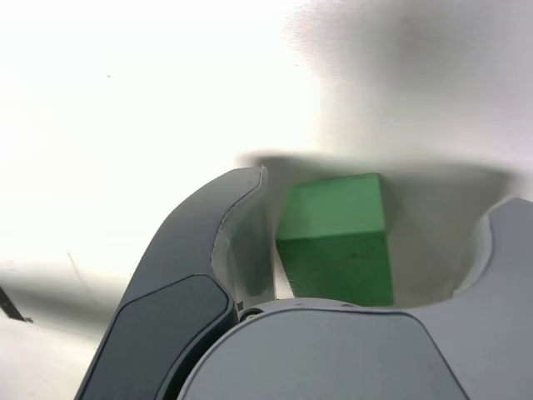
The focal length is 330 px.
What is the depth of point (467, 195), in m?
0.14
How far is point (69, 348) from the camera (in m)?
0.32
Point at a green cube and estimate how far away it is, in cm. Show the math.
Position in the image: (336, 237)
Endpoints: (278, 250), (386, 239)
Size in pixels = √((386 - 278)² + (250 - 239)²) = 109 px
Real size ≈ 3.9 cm
Distance from the camera = focal length × real size / size in pixels = 330 × 3.9 / 109 = 11.8 cm
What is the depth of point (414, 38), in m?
0.11
